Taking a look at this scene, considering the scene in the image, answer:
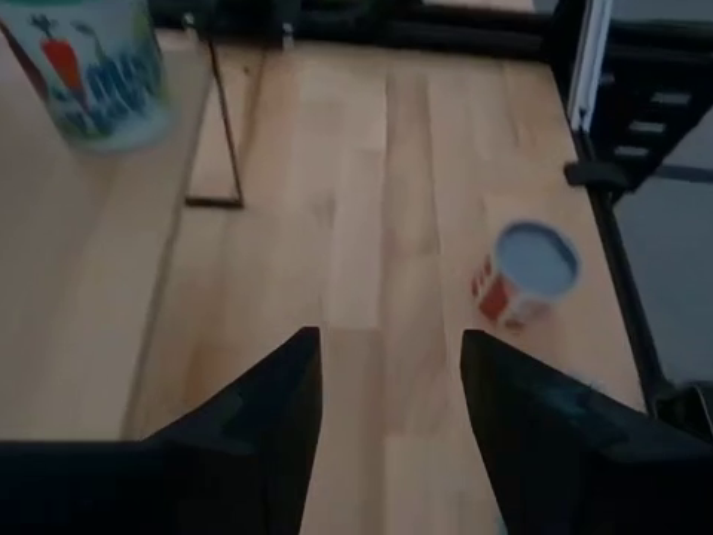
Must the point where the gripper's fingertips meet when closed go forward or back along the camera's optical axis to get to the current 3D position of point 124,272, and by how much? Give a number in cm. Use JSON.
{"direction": "forward", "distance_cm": 10.3}

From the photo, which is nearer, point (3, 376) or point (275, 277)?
point (3, 376)

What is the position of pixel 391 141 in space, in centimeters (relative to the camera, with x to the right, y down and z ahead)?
(3.4, -12.4, 47.6)

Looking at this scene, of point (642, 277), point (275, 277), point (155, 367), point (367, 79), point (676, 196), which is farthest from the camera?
point (676, 196)

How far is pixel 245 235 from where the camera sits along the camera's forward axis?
40.3cm

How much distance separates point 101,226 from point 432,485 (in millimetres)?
249

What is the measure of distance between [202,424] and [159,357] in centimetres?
30.7

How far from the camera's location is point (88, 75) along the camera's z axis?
0.21 metres

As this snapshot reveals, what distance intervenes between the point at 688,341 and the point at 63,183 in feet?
5.01

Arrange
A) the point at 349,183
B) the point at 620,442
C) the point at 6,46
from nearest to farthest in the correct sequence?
the point at 620,442 < the point at 6,46 < the point at 349,183

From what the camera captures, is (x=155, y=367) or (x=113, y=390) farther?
(x=155, y=367)

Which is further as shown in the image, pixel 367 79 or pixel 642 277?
pixel 642 277

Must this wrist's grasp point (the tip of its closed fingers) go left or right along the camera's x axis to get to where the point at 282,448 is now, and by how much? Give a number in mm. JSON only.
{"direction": "left", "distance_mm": 21}

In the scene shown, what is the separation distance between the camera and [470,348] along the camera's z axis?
102 mm

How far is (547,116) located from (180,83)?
0.39 metres

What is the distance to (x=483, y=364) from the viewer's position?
0.09 m

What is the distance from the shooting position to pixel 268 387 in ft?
0.24

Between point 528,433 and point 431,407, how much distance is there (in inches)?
10.79

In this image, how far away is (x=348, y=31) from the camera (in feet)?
1.77

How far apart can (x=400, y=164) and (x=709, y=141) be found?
1.85 m

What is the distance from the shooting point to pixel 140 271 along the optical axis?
213mm

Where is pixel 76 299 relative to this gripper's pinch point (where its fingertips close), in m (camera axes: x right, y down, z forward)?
(-0.130, -0.006, 0.094)

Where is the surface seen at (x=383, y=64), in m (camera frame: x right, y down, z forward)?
(0.031, -0.227, 0.538)

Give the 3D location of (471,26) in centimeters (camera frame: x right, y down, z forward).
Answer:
(13.5, -28.3, 56.3)

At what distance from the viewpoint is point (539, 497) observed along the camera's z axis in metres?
0.07

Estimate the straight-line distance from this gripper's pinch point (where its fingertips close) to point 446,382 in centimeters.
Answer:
25.4

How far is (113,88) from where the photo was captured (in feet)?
0.71
